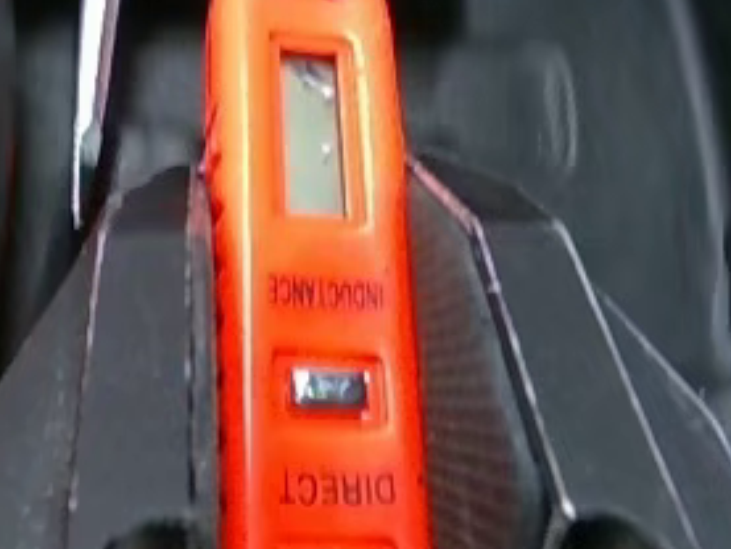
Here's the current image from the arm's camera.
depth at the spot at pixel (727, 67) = 0.145 m
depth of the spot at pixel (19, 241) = 0.115 m
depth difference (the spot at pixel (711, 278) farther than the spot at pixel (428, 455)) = 0.060 m
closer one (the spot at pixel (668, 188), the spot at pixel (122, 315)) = the spot at pixel (122, 315)
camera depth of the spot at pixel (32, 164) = 0.120 m
